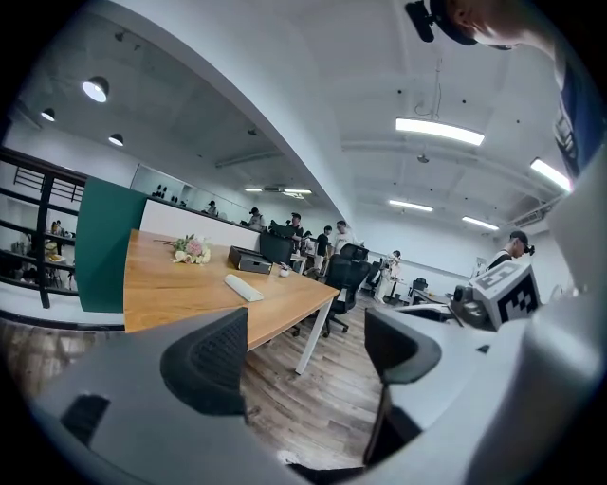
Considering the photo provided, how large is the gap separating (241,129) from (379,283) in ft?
18.727

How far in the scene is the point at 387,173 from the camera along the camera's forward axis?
331.9 cm

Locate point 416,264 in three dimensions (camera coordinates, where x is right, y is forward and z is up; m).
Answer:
(3.775, 4.113, -0.814)

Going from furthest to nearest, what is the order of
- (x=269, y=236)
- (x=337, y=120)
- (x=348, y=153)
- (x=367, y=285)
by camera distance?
1. (x=367, y=285)
2. (x=348, y=153)
3. (x=337, y=120)
4. (x=269, y=236)

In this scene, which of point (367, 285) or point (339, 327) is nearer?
point (339, 327)

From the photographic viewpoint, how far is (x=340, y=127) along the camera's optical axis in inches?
95.71

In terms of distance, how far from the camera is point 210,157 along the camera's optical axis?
174.62 inches

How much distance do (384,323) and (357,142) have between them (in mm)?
3533

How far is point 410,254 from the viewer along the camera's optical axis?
4.272 m

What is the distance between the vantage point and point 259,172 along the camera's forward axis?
5217 mm

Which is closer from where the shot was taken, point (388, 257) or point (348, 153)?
point (348, 153)

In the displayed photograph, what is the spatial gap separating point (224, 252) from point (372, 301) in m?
3.950

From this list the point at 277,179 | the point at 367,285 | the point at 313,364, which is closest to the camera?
the point at 313,364

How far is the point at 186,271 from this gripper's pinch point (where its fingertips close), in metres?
0.565

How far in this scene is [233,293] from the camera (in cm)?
43.9

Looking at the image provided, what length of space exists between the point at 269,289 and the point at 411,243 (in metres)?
5.332

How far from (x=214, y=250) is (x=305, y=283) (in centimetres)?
66.4

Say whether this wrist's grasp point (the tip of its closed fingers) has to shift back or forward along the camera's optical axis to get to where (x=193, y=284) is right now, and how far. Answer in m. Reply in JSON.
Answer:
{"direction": "forward", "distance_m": 0.270}

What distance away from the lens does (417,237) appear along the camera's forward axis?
167.40 inches

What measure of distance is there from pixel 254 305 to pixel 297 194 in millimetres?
5299

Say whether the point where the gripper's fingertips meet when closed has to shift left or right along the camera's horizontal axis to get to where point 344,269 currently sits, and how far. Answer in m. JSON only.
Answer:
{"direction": "right", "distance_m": 0.424}

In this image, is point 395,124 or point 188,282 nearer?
point 188,282

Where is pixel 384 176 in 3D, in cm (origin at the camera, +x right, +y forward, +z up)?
(218.7, 347.8, 178.7)

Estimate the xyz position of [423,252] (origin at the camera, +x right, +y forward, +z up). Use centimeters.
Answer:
(405.0, 409.8, -39.9)

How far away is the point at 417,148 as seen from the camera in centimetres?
211.9

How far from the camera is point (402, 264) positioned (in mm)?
4301

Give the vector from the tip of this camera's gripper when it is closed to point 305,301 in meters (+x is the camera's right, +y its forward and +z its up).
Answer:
(-0.007, 0.465, -0.204)
